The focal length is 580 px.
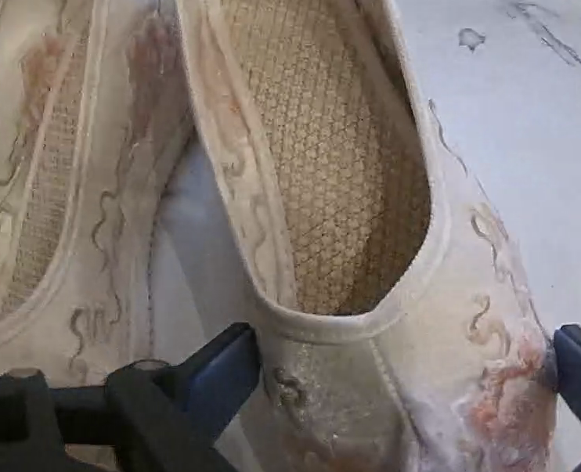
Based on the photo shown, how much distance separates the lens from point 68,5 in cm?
19.5

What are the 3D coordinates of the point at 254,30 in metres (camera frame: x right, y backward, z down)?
(-0.011, -0.153, -0.055)

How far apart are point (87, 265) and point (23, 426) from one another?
3.52 inches

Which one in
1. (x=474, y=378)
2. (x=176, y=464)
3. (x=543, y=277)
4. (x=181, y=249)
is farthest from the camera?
(x=181, y=249)

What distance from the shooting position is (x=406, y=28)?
0.25 meters

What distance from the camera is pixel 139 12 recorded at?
174 mm

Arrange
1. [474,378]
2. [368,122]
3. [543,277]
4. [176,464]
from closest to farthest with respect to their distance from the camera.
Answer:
[176,464] < [474,378] < [368,122] < [543,277]

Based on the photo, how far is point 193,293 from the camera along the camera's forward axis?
0.22 metres

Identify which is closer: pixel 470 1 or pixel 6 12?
pixel 6 12

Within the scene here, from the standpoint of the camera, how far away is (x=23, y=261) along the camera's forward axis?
0.627ft

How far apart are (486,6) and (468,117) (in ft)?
0.22

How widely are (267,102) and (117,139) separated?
57 millimetres

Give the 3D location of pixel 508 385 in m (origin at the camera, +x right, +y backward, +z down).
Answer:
(0.043, -0.111, 0.031)

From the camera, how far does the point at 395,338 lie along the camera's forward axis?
0.11m

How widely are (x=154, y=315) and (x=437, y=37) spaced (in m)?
0.17

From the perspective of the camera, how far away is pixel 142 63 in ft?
0.60

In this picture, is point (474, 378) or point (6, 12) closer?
point (474, 378)

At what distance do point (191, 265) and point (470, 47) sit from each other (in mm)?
150

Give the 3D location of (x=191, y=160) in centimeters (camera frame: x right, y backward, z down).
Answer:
(-4.3, -24.8, -3.1)

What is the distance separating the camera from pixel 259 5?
0.15 metres

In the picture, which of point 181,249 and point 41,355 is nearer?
point 41,355

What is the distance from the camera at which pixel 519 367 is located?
112 mm

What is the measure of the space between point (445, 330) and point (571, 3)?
206mm
